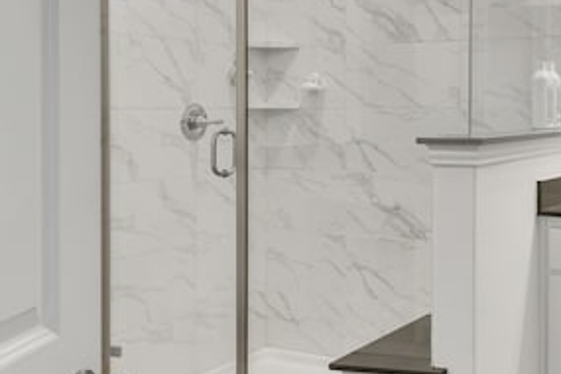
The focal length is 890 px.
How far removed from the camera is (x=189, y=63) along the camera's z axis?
12.1 ft

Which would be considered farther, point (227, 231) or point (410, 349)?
point (227, 231)

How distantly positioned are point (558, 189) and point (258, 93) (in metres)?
1.28

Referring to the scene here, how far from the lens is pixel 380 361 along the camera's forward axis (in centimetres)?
273

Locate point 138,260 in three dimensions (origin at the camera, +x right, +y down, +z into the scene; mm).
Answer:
(-564, 295, 3711)

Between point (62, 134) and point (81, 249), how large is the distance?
15cm

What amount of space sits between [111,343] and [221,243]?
0.57 meters

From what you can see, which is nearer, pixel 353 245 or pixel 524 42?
pixel 524 42

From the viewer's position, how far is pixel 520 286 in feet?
9.42

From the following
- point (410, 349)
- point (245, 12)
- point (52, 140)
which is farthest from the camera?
point (245, 12)

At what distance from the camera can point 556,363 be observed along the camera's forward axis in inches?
118

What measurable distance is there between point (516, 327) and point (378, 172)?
119 centimetres

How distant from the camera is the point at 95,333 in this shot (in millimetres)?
1200

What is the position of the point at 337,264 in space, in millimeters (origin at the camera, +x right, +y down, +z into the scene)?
(258, 345, 3999)

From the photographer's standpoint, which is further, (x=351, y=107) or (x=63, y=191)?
(x=351, y=107)

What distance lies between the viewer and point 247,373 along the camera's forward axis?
343 centimetres

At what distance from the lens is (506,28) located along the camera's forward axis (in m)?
3.06

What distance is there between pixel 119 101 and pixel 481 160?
1.61 meters

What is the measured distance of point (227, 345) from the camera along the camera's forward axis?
3.63 meters

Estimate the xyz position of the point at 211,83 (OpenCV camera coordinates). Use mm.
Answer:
(-273, -417, 3636)

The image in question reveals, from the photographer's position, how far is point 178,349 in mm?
3775

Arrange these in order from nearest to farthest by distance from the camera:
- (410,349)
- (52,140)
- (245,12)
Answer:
(52,140), (410,349), (245,12)

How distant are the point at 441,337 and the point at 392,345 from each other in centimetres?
30
